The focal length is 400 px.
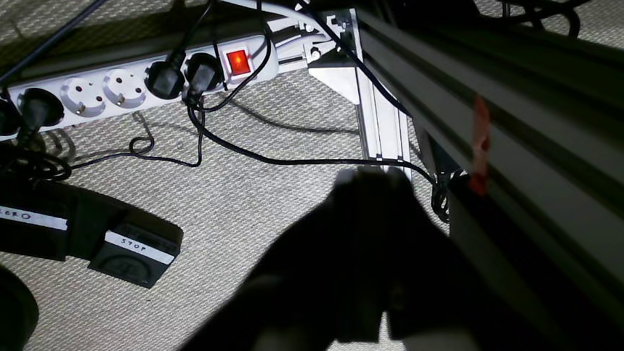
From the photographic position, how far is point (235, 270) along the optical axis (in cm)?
75.8

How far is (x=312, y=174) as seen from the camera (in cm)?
68.2

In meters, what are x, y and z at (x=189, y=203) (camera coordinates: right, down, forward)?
(-0.198, 0.047, 0.683)

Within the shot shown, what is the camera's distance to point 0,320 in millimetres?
670

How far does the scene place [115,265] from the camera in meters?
0.668

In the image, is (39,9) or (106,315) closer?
(39,9)

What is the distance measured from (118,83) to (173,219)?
0.892ft

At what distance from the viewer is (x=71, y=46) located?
1.809 feet

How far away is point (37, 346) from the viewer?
784 mm

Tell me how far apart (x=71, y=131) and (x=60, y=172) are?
60 millimetres

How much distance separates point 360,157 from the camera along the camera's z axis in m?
0.669

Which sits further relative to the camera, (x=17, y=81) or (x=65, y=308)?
(x=65, y=308)

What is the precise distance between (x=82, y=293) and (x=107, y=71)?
1.471 feet

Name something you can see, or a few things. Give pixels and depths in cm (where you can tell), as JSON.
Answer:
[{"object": "lit red rocker switch", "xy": [238, 62], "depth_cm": 51.0}, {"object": "white multi-socket power strip", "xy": [110, 86], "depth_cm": 48.9}, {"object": "long aluminium frame rail", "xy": [547, 180]}]

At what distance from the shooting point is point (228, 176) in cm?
67.1

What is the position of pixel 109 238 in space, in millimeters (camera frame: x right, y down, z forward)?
(-303, 98, 639)

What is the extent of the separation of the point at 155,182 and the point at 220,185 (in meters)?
0.096
